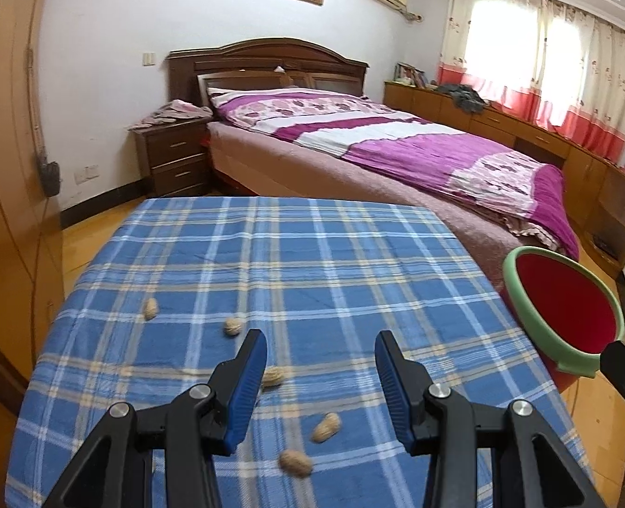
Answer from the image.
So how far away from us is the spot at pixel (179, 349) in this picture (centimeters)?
24.1 cm

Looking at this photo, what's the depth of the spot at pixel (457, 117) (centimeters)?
262.5 cm

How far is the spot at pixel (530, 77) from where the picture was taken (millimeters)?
1972 mm

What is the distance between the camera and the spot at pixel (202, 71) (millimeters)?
1618 mm

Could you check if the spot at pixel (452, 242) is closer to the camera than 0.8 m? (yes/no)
yes

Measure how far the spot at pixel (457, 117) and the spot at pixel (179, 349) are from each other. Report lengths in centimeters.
334.3 cm

